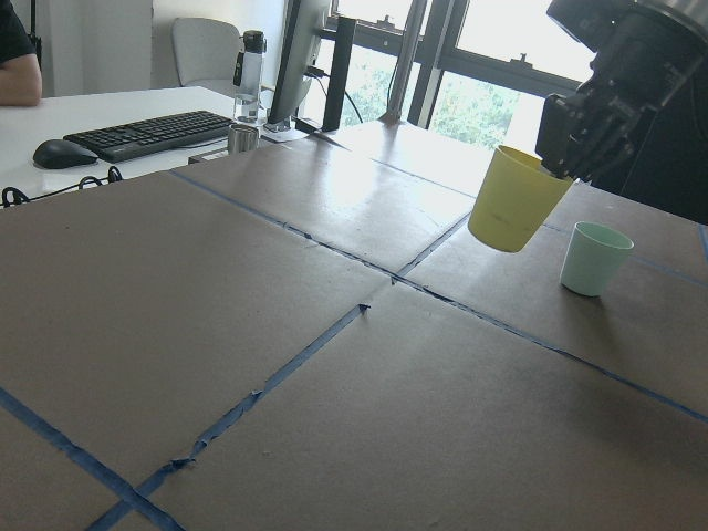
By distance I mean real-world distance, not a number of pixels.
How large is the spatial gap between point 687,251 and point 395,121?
0.757 meters

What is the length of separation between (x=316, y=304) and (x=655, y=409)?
35.8cm

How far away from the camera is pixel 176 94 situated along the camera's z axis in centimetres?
154.9

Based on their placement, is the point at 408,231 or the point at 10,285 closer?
the point at 10,285

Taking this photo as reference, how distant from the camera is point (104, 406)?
37.8 centimetres

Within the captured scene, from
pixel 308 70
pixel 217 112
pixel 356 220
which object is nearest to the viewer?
pixel 356 220

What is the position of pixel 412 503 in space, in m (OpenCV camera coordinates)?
(0.040, 0.164, 0.359)

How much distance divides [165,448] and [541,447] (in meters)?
0.300

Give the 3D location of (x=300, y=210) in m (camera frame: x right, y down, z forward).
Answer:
(-0.080, -0.085, 0.760)

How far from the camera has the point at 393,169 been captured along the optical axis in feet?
3.374

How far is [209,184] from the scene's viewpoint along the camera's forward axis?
77.6cm

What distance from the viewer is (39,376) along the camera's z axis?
1.276 feet

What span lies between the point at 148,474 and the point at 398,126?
3.858 feet

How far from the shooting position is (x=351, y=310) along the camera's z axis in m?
0.558

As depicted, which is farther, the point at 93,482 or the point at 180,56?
the point at 180,56

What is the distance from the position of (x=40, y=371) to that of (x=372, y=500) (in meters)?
0.269

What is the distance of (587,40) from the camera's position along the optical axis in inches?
18.92

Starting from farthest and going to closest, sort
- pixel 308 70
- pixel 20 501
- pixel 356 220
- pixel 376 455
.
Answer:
pixel 308 70 > pixel 356 220 > pixel 376 455 > pixel 20 501

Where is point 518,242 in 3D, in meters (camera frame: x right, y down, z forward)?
(0.175, -0.027, 0.550)

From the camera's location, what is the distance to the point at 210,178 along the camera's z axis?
0.795m

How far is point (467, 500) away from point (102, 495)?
0.803 feet

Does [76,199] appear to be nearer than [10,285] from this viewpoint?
No

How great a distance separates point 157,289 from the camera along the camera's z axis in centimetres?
51.7
